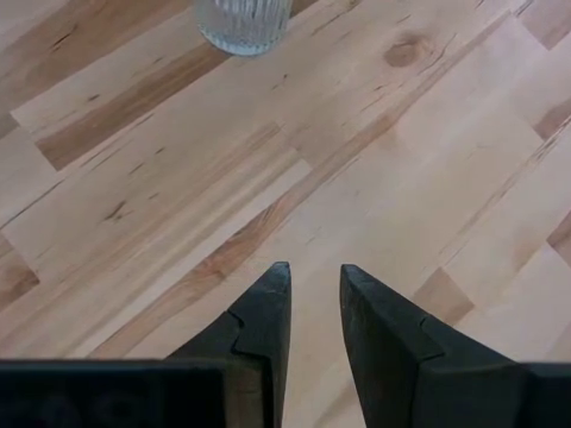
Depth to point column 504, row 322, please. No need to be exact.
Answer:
about 23 centimeters
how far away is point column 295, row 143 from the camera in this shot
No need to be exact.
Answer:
about 24 centimeters
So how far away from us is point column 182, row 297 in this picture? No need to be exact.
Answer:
about 20 centimeters
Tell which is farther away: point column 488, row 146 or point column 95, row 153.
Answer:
point column 488, row 146
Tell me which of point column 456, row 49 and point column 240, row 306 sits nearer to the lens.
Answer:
point column 240, row 306
